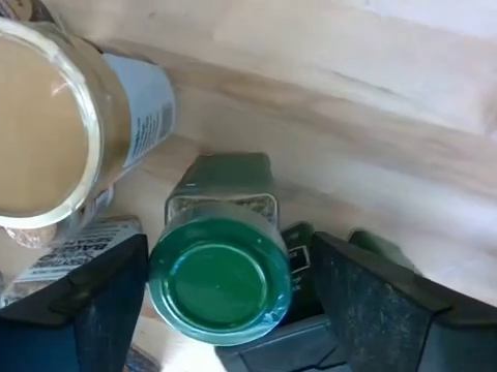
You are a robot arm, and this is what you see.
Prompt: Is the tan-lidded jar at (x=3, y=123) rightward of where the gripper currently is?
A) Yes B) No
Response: B

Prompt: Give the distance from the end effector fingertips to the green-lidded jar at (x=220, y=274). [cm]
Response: 1.9 cm

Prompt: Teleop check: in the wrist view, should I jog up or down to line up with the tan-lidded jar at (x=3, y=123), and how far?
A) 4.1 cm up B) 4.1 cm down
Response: A

